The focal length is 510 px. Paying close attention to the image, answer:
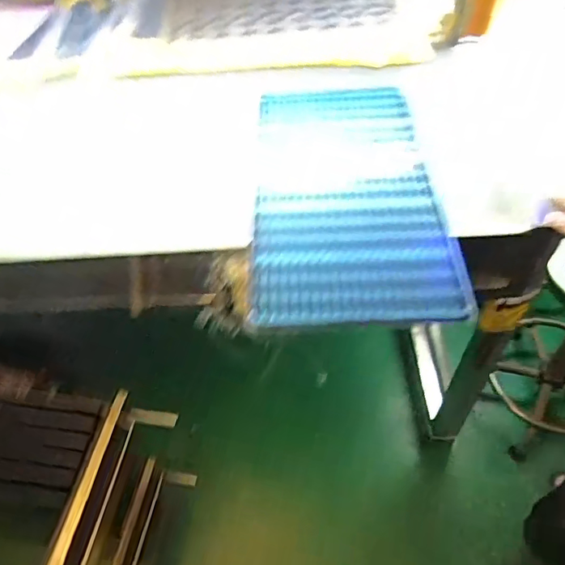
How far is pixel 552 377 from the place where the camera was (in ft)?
4.070

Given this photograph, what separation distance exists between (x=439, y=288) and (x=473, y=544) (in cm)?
95.2

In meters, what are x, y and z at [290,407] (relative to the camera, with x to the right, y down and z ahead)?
(0.022, 0.329, 1.336)

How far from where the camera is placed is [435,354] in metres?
1.201

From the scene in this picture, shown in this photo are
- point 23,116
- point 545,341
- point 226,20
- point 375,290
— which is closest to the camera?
point 375,290

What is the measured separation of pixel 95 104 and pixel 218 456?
2.901ft

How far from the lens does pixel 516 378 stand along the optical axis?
134.5 cm

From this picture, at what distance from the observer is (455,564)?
124.6cm

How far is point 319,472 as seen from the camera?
1.329 m

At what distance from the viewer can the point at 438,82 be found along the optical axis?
1.071 metres

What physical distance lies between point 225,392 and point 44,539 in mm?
644

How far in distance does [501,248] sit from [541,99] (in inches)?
25.06

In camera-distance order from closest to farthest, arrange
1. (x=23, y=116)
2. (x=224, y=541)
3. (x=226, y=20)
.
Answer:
(x=23, y=116)
(x=226, y=20)
(x=224, y=541)

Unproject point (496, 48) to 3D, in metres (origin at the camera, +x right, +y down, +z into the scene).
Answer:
(0.436, -0.476, 1.034)

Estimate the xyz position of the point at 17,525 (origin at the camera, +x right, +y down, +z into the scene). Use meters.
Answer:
(-0.367, 0.337, 0.703)

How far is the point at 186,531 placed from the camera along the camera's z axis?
1255 millimetres

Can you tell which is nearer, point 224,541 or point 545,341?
point 224,541

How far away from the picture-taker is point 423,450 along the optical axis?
1303 millimetres

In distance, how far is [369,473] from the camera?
4.333ft

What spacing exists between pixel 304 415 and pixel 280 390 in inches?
3.61

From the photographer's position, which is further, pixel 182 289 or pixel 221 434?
pixel 221 434

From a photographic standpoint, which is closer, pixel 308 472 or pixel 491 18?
pixel 491 18

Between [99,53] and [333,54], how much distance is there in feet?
1.608
